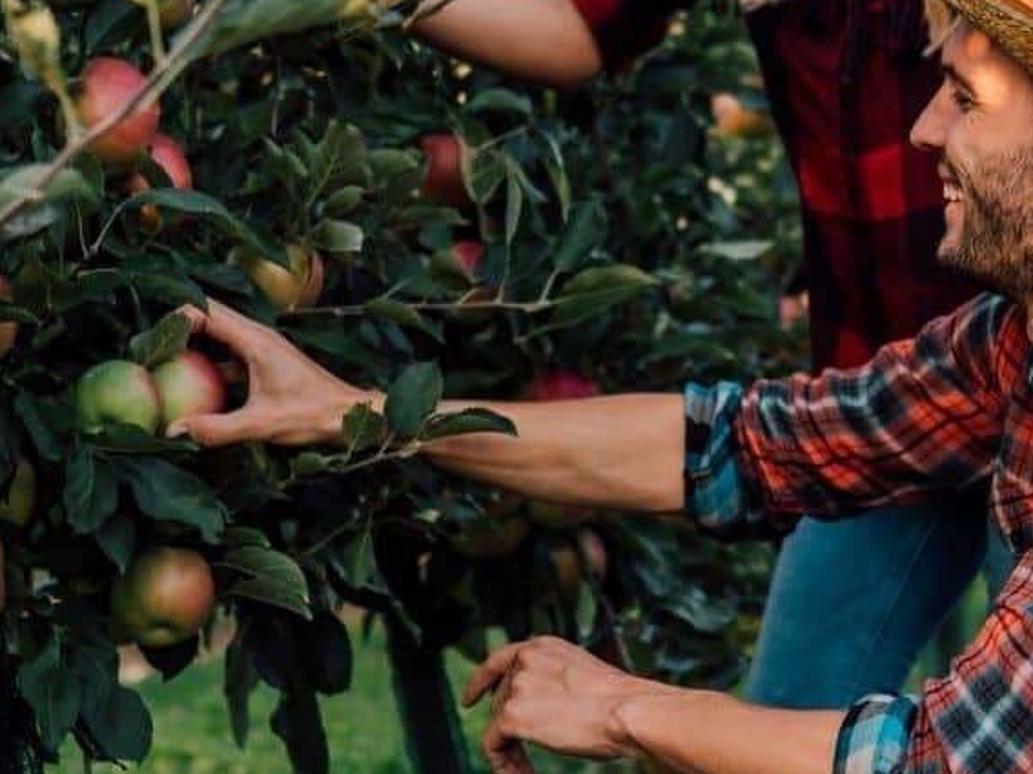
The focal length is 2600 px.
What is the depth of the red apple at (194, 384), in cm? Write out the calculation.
Opposite edges: (158, 396), (222, 374)
Physical size ~ 5.3 cm
Size in pixels = sqrt((222 - 158)**2 + (396 - 374)**2) = 68 px
Distance from the camera = focal length * physical size / size in pixels = 2600 * 5.3 / 68 = 202.6 cm
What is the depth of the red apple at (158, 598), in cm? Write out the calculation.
Opposite edges: (164, 546), (164, 648)
Physical size ~ 8.1 cm
Size in pixels = 648 - 546 = 102 px
Distance from the camera = focal length * physical size / size in pixels = 2600 * 8.1 / 102 = 206.5 cm
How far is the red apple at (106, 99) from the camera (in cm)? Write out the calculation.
Opposite edges: (118, 57), (118, 164)
Physical size ~ 8.1 cm
Size in pixels = 164 - 57 = 107 px
Distance from the camera = focal length * physical size / size in pixels = 2600 * 8.1 / 107 = 196.8 cm
